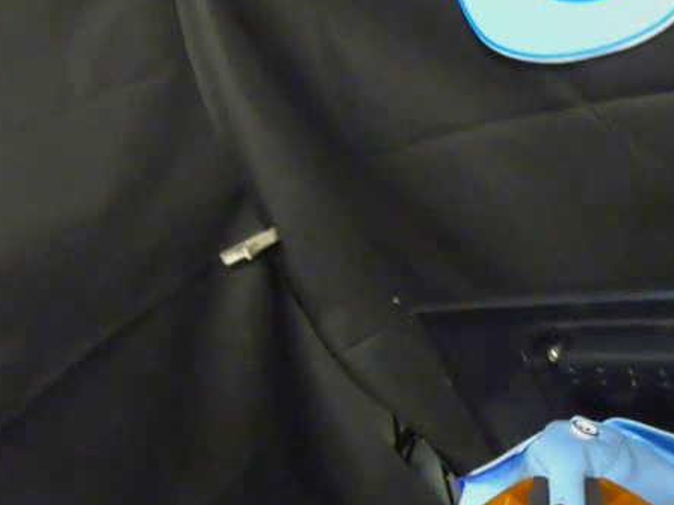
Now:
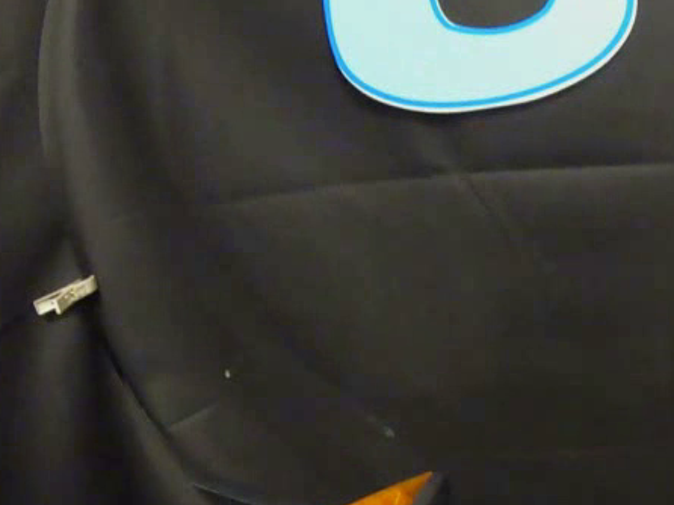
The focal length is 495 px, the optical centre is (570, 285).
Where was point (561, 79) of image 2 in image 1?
[651, 27]
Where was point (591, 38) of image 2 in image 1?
out of view
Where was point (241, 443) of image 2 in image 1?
[408, 361]
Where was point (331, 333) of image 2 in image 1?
[494, 245]
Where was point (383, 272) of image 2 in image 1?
[534, 190]
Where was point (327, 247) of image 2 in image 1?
[486, 174]
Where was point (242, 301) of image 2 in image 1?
[414, 229]
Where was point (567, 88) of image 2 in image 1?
[657, 34]
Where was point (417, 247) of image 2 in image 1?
[560, 166]
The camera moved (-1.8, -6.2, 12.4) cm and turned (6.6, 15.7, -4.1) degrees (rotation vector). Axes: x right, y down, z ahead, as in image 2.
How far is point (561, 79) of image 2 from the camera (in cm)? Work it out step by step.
Same point in image 1: (651, 27)
Lens distortion: too large to triangulate
Depth ≈ 37.6 cm
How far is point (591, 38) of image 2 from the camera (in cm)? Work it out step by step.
Same point in image 1: out of view, so can't triangulate
Depth ≈ 35.9 cm
